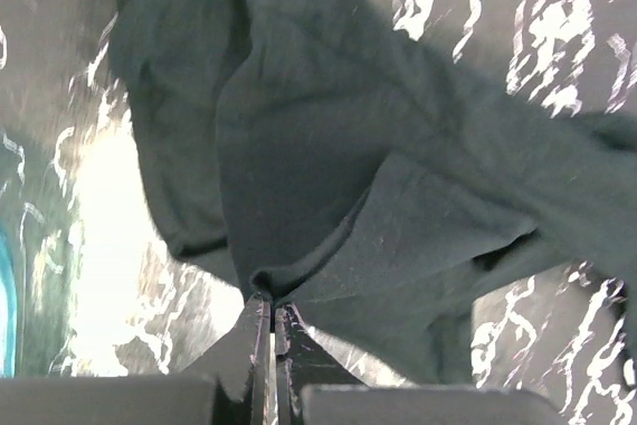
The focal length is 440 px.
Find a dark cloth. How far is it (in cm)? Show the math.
Pixel: (372, 185)
Edge pixels: (110, 49), (553, 265)
Size in pixels = sqrt((553 - 110)^2 + (265 - 49)^2) = 493 px
Actual size ≈ 35.0 cm
Depth = focal length * actual size / size in pixels = 440 * 35.0 / 493 = 31.2 cm
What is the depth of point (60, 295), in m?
0.29
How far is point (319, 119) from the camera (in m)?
0.28
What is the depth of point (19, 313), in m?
0.29
